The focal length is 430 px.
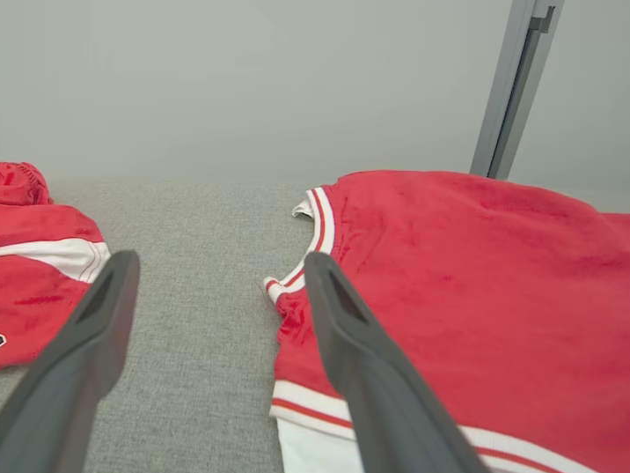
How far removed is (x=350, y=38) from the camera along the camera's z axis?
25.83 inches

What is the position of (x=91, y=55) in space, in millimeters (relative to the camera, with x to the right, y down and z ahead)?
(-367, -302, 659)

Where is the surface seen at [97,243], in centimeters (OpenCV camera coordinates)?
(-15.5, 0.5, 28.7)

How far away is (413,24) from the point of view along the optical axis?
2.129 feet

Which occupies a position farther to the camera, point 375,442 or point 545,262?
point 545,262

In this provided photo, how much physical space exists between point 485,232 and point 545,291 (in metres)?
0.056

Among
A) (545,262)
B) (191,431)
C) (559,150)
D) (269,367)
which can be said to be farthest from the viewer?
(559,150)

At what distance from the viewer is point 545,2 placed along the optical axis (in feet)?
2.096

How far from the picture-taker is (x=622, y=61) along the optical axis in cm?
67.7

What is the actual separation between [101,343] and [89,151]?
79.8cm

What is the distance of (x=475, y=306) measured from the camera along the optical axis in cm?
27.1

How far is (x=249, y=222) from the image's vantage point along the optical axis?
359mm

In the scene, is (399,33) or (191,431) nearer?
(191,431)

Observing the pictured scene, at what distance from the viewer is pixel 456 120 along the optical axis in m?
0.721

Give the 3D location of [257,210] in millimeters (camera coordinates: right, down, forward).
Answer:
(-52, -23, 384)

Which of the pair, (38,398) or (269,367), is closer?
(38,398)

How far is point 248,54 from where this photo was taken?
2.183 ft

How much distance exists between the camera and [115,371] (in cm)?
7.7

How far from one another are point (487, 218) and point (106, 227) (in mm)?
298

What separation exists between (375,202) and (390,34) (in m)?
0.404

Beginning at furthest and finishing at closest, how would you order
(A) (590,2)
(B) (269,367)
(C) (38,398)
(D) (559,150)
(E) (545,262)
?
(D) (559,150)
(A) (590,2)
(E) (545,262)
(B) (269,367)
(C) (38,398)

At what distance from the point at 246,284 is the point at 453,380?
0.434ft

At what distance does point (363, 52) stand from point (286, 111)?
0.145 metres
